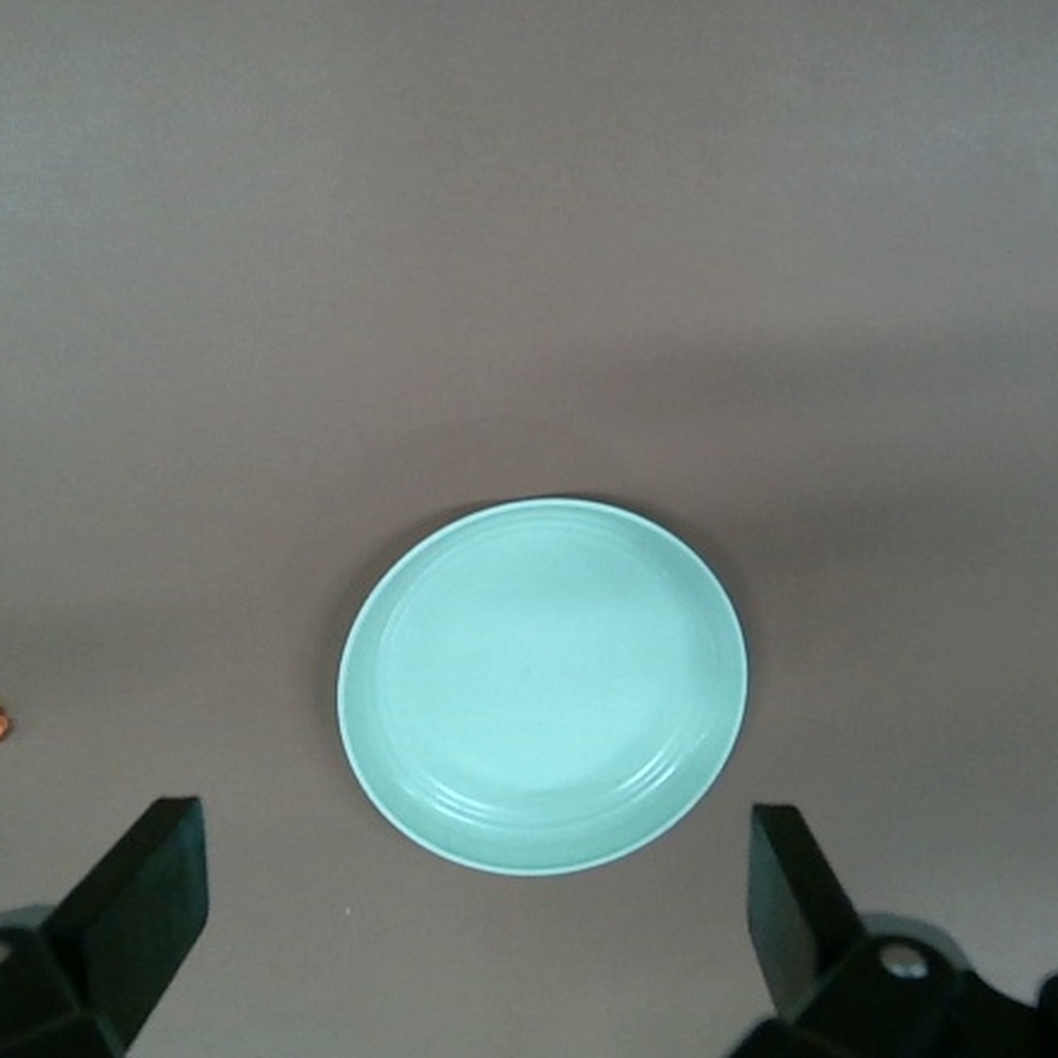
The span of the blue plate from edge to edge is 19.9 centimetres.
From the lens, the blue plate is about 46.7 centimetres away.
